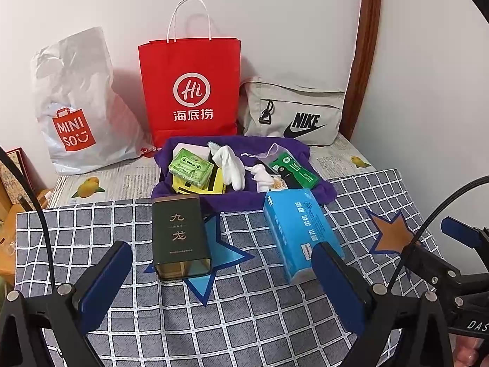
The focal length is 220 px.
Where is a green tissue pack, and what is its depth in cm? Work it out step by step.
Pixel: (187, 165)
Opposite edges: (174, 158), (209, 178)
Span in the image = sqrt((209 - 174)**2 + (178 - 158)**2) = 40 px
Real span ~ 7.9 cm
Depth = focal length * real span / span in the image = 220 * 7.9 / 40 = 43.5 cm
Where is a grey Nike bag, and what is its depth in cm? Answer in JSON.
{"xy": [305, 114], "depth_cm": 54.0}
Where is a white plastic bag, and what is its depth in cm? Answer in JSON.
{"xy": [89, 128], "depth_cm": 37.9}
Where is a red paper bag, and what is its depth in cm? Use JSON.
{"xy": [189, 76], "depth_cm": 44.1}
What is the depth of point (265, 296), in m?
0.283
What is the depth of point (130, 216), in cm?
37.3
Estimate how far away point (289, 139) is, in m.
0.550
